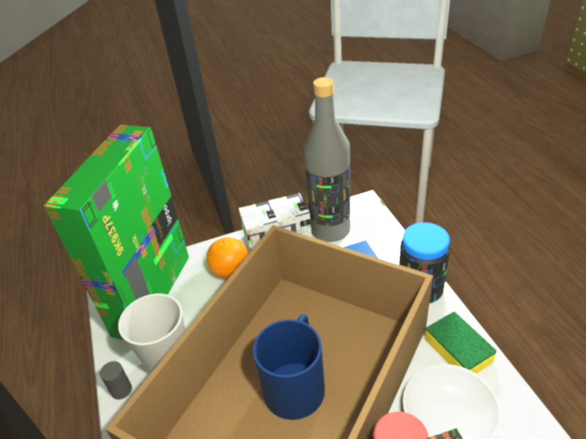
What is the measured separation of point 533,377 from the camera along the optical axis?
155.6 centimetres

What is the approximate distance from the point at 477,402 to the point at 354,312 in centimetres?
22.5

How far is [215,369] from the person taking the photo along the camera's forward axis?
2.636ft

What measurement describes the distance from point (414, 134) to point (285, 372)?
1.941 metres

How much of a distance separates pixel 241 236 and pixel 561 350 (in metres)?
1.134

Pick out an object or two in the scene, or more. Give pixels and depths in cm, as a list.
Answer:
- jar [427, 254]: 78.9 cm
- cylinder [116, 380]: 75.3 cm
- mug [288, 358]: 78.6 cm
- bowl [453, 402]: 73.4 cm

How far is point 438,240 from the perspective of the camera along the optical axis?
0.806 m

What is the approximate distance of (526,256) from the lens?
1.905 m

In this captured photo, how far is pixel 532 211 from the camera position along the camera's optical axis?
207.5 cm

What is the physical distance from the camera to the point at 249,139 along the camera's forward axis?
8.575ft

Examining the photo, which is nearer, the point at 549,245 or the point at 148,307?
the point at 148,307

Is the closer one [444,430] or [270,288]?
[444,430]

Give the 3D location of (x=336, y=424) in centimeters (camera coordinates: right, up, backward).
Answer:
(5.8, -27.5, -72.4)

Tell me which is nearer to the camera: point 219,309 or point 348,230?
point 219,309

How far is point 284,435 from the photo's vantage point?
2.359 ft

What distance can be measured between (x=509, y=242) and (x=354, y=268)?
1.339 meters

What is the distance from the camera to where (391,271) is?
0.778 meters

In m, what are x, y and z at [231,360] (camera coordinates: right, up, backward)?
(-0.093, -0.212, -0.814)
